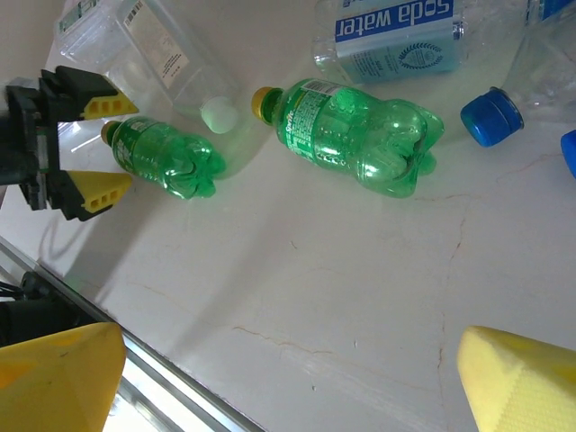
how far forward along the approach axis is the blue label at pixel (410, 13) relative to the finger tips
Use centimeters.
Around 18.8 cm.
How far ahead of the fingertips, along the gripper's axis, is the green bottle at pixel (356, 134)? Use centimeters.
Around 15.5 cm.
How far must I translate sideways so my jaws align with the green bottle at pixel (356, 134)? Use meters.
Right: 0.042 m.
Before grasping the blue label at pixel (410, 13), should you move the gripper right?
Yes.
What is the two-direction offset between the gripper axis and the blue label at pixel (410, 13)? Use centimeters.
Right: 7.6 cm / up: 8.7 cm.
